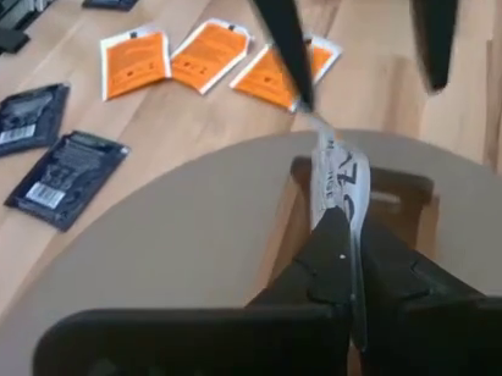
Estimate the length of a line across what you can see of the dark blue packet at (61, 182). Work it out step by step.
True size: about 7.3 cm
Endpoints: (35, 217), (97, 137)
Size in the image = sqrt((97 - 35)^2 + (217 - 137)^2) = 101 px
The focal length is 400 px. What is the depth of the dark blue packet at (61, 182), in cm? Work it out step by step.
Depth = focal length * true size / size in the image = 400 * 7.3 / 101 = 28.9 cm
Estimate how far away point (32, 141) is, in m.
0.324
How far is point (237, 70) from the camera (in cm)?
34.8
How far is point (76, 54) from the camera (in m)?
0.392
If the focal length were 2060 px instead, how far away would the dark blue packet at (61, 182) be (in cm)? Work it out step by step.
Depth = focal length * true size / size in the image = 2060 * 7.3 / 101 = 148.9 cm
